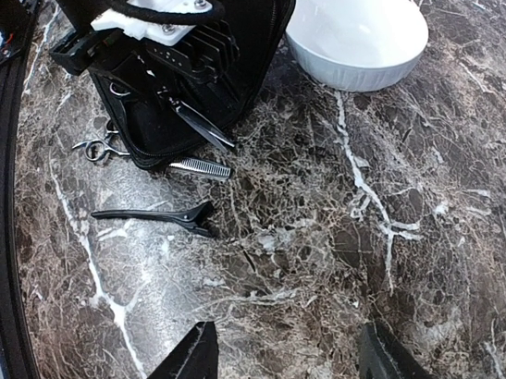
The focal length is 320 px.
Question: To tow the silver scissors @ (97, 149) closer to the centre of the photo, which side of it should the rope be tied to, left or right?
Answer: right

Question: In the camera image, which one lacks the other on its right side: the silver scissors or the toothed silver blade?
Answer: the toothed silver blade

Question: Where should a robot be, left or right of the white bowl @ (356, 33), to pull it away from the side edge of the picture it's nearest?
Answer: left

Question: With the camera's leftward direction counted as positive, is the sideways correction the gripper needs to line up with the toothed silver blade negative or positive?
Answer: positive

